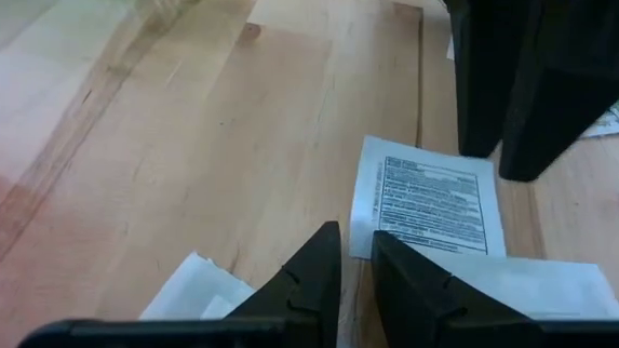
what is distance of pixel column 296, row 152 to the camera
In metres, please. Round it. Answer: 0.13
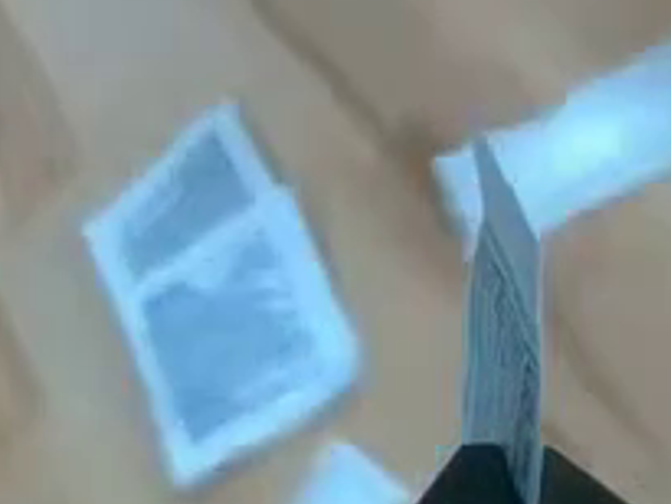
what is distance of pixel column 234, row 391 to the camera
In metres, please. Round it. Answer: 0.23
